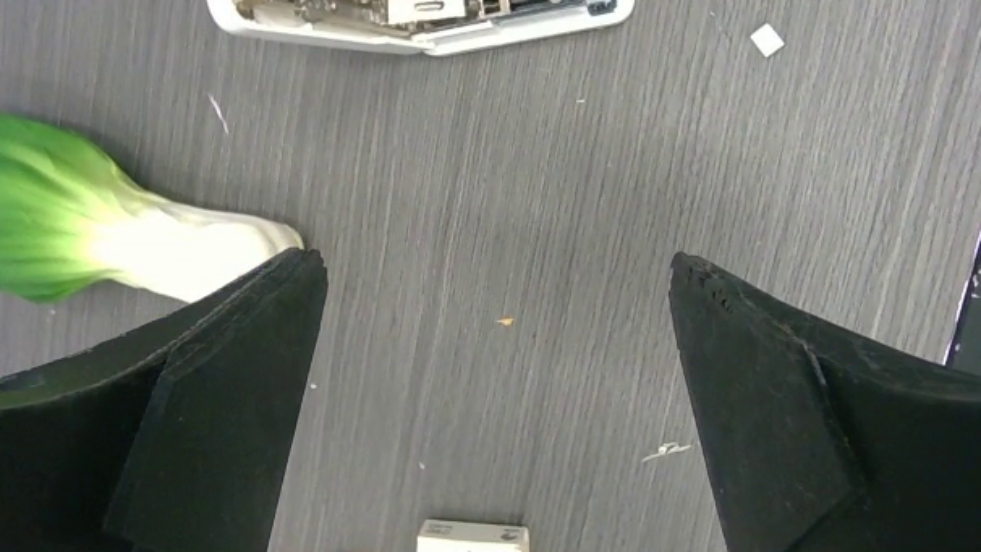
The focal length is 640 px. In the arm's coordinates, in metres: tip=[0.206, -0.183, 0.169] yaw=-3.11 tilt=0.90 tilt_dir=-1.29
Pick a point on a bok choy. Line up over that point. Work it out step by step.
Bok choy: at (75, 225)
Where the gripper would land: (596, 221)
Error right in the picture: about -0.249 m
Error up in the picture: about -0.002 m
Picture right, in the arm's axes = (cos(yaw), sin(yaw)) = (cos(-3.11), sin(-3.11)) = (-1.000, -0.032)
Picture up, in the arm's axes = (-sin(yaw), cos(yaw)) = (0.032, -1.000)
Move = error right * picture right + error up * picture up = -0.249 * (-1.000, -0.032) + (-0.002) * (0.032, -1.000) = (0.249, 0.010) m
New position = tip + move = (0.206, -0.183) + (0.249, 0.010) = (0.455, -0.173) m
Length of the move = sqrt(0.249^2 + 0.010^2) = 0.249 m
Lined up before moving (within 0.02 m)? 0.249 >= 0.02, so no
